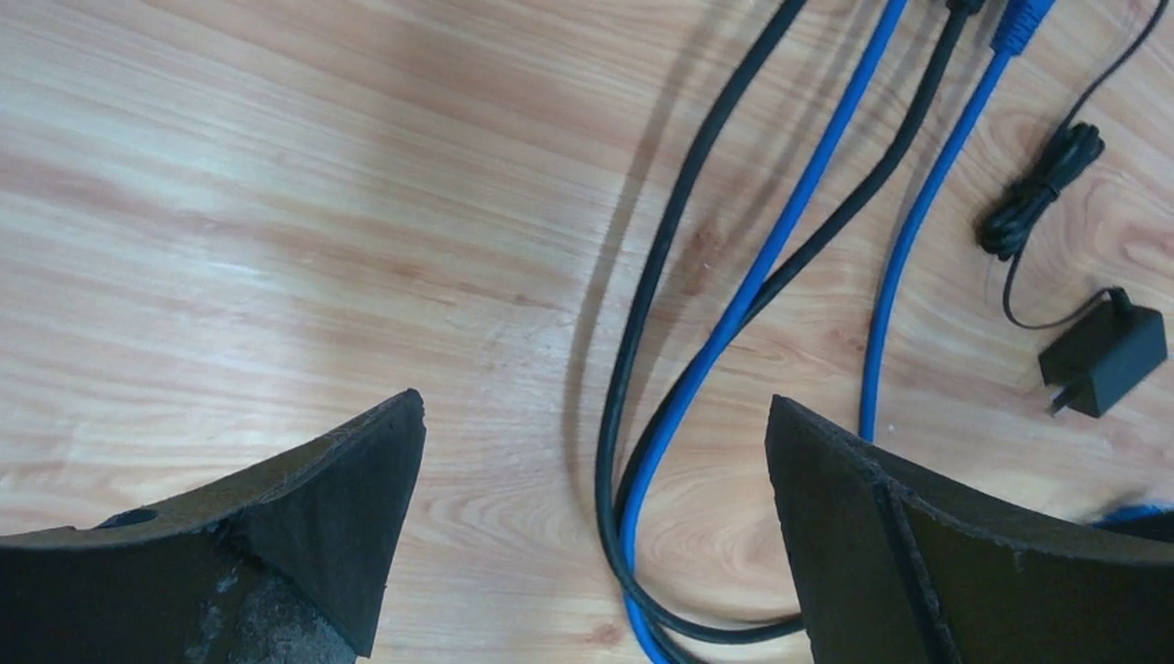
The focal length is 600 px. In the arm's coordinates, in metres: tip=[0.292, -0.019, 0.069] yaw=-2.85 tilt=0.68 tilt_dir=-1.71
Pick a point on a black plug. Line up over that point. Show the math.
Black plug: at (1106, 353)
Spot straight below the gripper: (533, 339)
Offset right in the image ≈ 0.272 m
Offset up in the image ≈ -0.023 m
Image right, in the arm's axes = (cos(yaw), sin(yaw)) = (cos(-2.85), sin(-2.85)) = (-0.958, -0.287)
Image up, in the arm's axes = (-sin(yaw), cos(yaw)) = (0.287, -0.958)
Move = offset right * image right + offset up * image up = 0.272 * (-0.958, -0.287) + (-0.023) * (0.287, -0.958) = (-0.267, -0.056) m
Goal = tip + move = (0.292, -0.019) + (-0.267, -0.056) = (0.025, -0.075) m
Distance to move = sqrt((-0.267)^2 + (-0.056)^2) = 0.273 m
Lined up already (within 0.02 m)? 0.273 >= 0.02, so no
